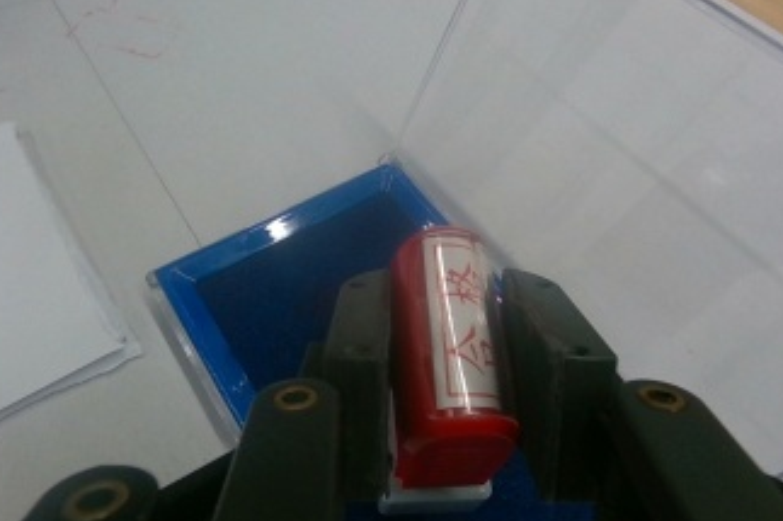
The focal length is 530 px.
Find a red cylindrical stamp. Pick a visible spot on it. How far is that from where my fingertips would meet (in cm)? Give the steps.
Where the fingertips would meet: pixel (440, 316), depth ≈ 11.2 cm
Red cylindrical stamp: pixel (454, 425), depth ≈ 8.2 cm
Ahead = object depth − fingertip depth = 8.2 − 11.2 = -3.0 cm
Right of the fingertips ≈ 0.0 cm
Down from the fingertips ≈ 1.5 cm
Distance = √(ahead² + right² + down²) = √((-3.0)² + 0.0² + 1.5²) = 3.4 cm
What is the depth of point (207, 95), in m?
0.211
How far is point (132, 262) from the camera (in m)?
0.167
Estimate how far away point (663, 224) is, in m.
0.193
